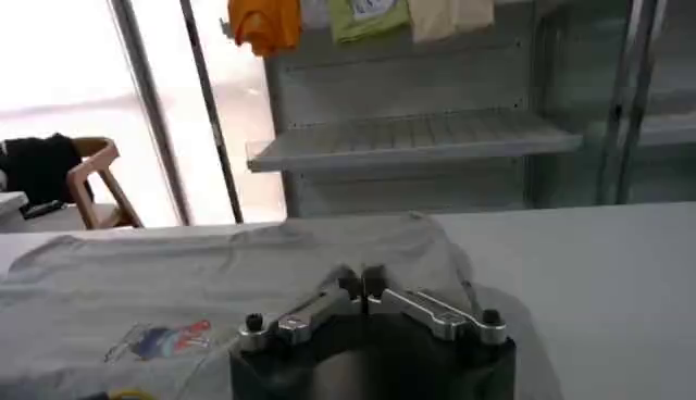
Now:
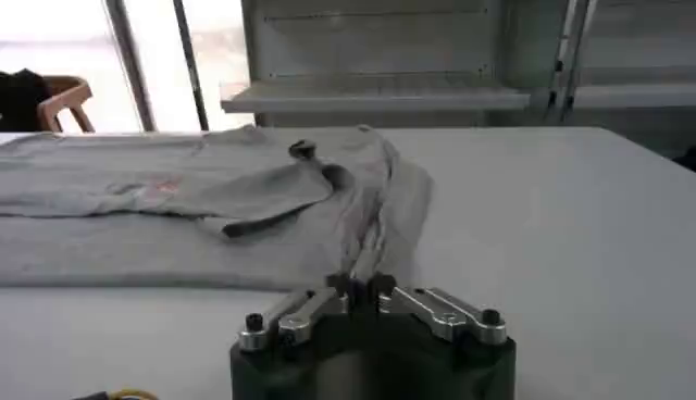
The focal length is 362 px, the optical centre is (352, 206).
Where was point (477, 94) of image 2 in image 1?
[521, 136]
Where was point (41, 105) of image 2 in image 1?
[70, 173]
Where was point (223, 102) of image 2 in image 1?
[249, 162]
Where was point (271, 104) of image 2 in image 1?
[299, 162]
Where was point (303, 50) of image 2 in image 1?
[328, 98]
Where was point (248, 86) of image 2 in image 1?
[273, 139]
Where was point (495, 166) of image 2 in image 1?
[610, 284]
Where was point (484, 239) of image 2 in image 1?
out of view
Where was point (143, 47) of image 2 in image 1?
[166, 103]
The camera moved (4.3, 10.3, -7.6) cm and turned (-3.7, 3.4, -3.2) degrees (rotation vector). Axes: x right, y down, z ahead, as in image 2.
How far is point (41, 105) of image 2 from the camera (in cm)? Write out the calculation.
Same point in image 1: (70, 173)
Lens distortion: small
With the camera's turn undone = (70, 173) rotated by (3.7, -3.4, 3.2) degrees = (34, 130)
Parallax in y = 130 - 105 = 25 px
Pixels from centre = 130 - 206 = -76 px
Depth = (focal length · move down - pixels from centre · move ahead) / parallax = (362 · 10.3 - (-76) · (-7.6)) / 25 = (3728.6 - 577.6) / 25 = 3151 / 25 = 126.0 cm
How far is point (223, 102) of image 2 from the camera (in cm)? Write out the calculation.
Same point in image 1: (249, 162)
Lens distortion: small
With the camera's turn undone = (249, 162) rotated by (3.7, -3.4, 3.2) degrees = (227, 131)
Parallax in y = 131 - 102 = 29 px
Pixels from centre = 131 - 206 = -75 px
Depth = (focal length · move down - pixels from centre · move ahead) / parallax = (362 · 10.3 - (-75) · (-7.6)) / 29 = (3728.6 - 570) / 29 = 3158.6 / 29 = 108.9 cm
